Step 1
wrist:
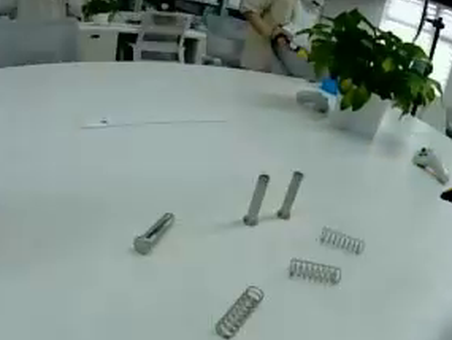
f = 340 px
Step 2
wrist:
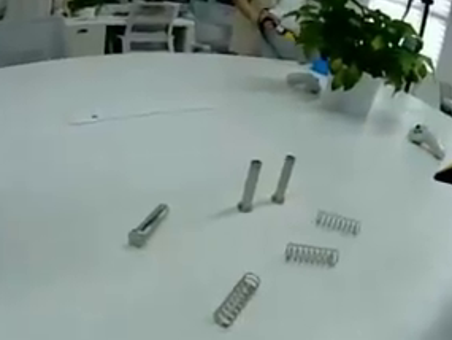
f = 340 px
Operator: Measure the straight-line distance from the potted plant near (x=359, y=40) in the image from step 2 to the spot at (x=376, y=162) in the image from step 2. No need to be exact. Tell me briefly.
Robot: roughly 357 mm
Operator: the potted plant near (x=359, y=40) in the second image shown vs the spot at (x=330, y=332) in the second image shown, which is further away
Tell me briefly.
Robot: The potted plant near (x=359, y=40) in the second image shown.
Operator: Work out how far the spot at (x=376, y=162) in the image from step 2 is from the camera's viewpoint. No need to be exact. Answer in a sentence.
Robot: The spot at (x=376, y=162) in the image from step 2 sits about 593 mm away.
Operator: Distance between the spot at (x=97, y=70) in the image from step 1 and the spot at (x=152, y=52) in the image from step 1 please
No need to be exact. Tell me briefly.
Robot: Best guess: 2422 mm.
